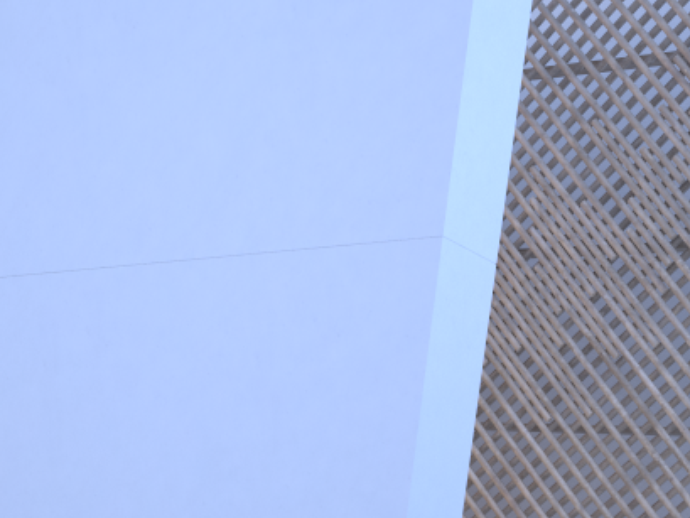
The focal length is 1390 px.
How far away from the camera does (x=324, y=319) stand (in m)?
2.90

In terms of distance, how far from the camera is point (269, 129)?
3.10 m

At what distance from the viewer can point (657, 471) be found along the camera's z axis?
303 inches

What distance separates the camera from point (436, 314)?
9.04 ft

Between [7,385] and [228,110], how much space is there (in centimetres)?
81

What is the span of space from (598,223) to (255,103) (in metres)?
4.05

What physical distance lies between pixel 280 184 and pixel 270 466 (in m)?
0.54

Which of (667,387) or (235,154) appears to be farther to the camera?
(667,387)

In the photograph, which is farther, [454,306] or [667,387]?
[667,387]

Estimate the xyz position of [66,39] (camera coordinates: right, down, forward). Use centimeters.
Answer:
(-62, -44, 353)

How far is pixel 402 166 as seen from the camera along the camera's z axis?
2.87m

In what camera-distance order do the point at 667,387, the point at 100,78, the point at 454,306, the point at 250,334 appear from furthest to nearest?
the point at 667,387, the point at 100,78, the point at 250,334, the point at 454,306

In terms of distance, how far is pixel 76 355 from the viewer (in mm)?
3300

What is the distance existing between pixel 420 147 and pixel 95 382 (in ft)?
2.94

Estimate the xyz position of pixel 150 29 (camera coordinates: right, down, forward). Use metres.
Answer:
(-0.41, -0.44, 3.36)

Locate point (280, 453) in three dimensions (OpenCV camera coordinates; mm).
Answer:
(-123, 355, 2880)

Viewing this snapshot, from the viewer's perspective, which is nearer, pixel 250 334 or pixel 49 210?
pixel 250 334

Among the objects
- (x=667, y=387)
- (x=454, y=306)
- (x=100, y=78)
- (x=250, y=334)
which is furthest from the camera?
(x=667, y=387)

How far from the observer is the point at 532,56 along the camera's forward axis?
290 inches

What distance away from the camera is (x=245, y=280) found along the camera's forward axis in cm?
304

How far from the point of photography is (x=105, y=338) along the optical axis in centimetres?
326

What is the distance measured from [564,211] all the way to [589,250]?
206 millimetres

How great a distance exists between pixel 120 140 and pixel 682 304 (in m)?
3.87
